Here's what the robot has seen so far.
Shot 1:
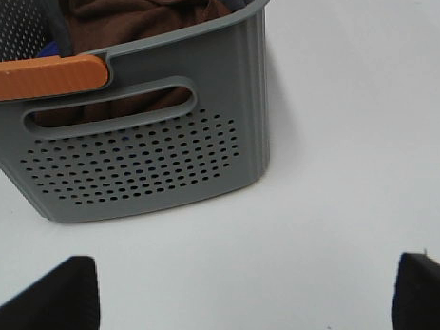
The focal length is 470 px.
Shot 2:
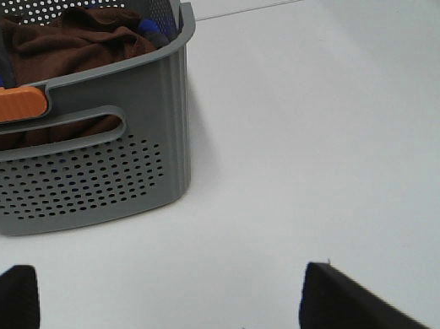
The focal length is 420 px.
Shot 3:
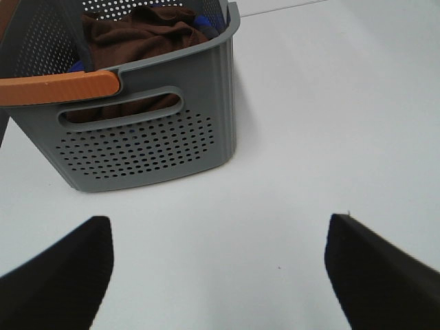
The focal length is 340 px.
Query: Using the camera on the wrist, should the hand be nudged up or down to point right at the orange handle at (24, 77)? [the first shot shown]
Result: up
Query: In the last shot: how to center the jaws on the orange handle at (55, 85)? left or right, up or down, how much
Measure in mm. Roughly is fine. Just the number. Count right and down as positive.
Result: [-137, -20]
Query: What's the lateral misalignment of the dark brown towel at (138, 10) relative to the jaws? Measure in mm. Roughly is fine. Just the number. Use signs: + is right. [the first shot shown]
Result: -98
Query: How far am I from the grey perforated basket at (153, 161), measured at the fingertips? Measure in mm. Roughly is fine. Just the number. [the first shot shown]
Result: 280
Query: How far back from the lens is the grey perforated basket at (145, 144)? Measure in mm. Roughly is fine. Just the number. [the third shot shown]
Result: 383
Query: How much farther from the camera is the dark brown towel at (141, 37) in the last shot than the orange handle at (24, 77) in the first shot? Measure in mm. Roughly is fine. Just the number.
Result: 163
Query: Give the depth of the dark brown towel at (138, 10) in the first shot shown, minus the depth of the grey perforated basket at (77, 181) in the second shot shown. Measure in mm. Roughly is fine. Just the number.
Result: 71
